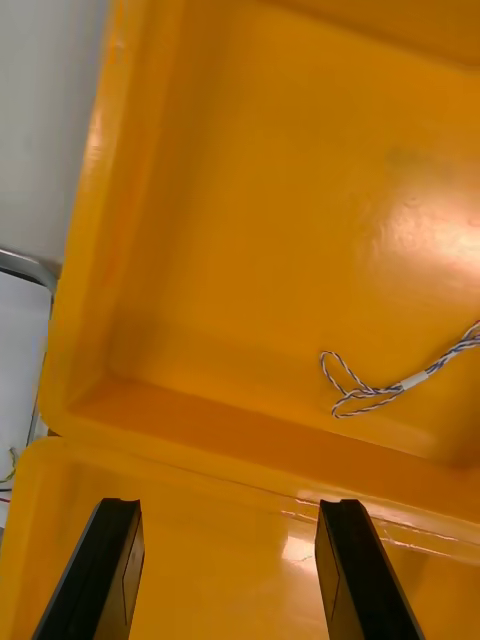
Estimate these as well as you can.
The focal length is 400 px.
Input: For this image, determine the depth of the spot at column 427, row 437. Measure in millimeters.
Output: Roughly 307 millimeters.
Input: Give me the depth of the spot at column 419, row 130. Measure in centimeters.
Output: Maybe 25.9 centimeters.
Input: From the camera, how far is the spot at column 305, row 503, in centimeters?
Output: Looks like 24.7 centimeters.
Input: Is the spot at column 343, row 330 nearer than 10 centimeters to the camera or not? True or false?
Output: False
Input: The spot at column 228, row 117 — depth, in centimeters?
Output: The spot at column 228, row 117 sits about 25.9 centimeters away.
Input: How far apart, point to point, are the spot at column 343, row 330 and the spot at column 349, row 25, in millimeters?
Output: Somewhere around 198 millimeters.
